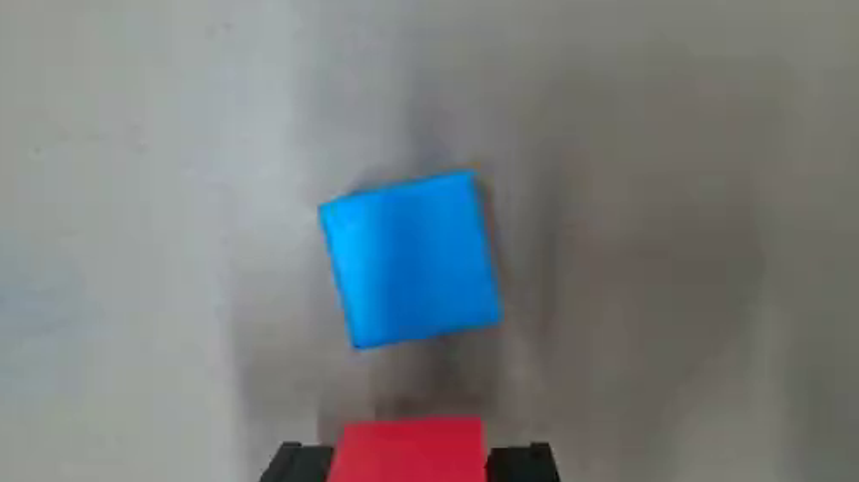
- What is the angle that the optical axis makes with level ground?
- 83 degrees.
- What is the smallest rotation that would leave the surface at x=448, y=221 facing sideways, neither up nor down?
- 88 degrees.
